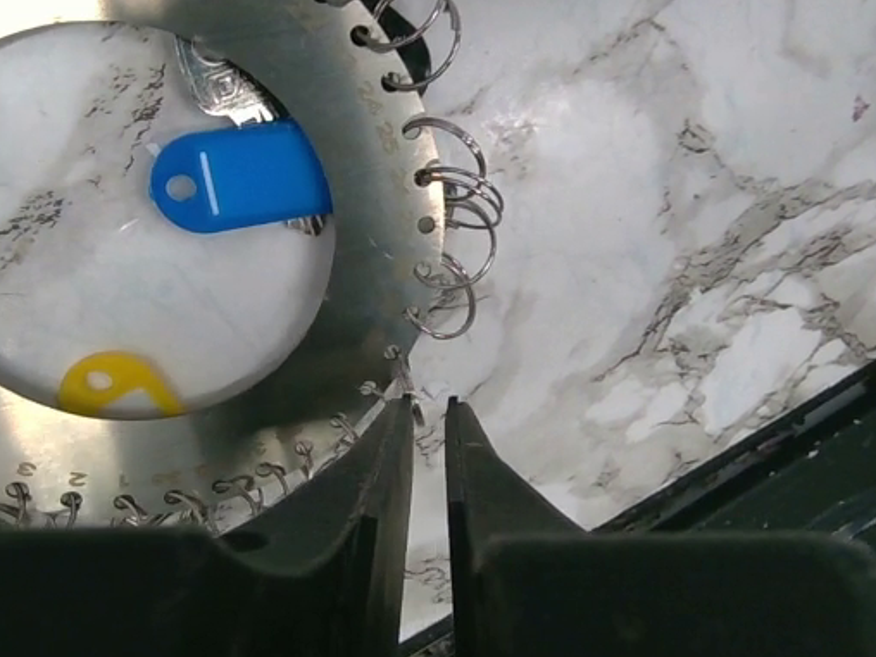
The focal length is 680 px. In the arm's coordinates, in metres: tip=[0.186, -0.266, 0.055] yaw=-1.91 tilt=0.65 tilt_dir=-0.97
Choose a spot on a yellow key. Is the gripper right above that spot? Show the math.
Yellow key: pixel (130, 375)
Going straight down, the gripper lands at: (384, 366)
Offset right in the image: about -0.060 m
Offset up in the image: about 0.004 m
Image right, in the arm's axes = (cos(yaw), sin(yaw)) = (cos(-1.91), sin(-1.91)) = (-0.333, -0.943)
Image up, in the arm's axes = (-sin(yaw), cos(yaw)) = (0.943, -0.333)
Move = offset right * image right + offset up * image up = -0.060 * (-0.333, -0.943) + 0.004 * (0.943, -0.333) = (0.024, 0.055) m
Goal = tip + move = (0.186, -0.266) + (0.024, 0.055) = (0.210, -0.211) m
Length of the move = sqrt(0.024^2 + 0.055^2) = 0.060 m
Lined up (within 0.02 m)? 0.060 >= 0.02, so no
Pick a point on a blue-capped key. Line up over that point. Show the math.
Blue-capped key: pixel (225, 178)
Going straight down, the gripper lands at: (384, 366)
Offset right in the image: about -0.033 m
Offset up in the image: about 0.050 m
Image right, in the arm's axes = (cos(yaw), sin(yaw)) = (cos(-1.91), sin(-1.91)) = (-0.333, -0.943)
Image up, in the arm's axes = (-sin(yaw), cos(yaw)) = (0.943, -0.333)
Move = offset right * image right + offset up * image up = -0.033 * (-0.333, -0.943) + 0.050 * (0.943, -0.333) = (0.058, 0.014) m
Goal = tip + move = (0.186, -0.266) + (0.058, 0.014) = (0.244, -0.252) m
Length of the move = sqrt(0.058^2 + 0.014^2) = 0.060 m
Lined up before moving (within 0.02 m)? 0.060 >= 0.02, so no
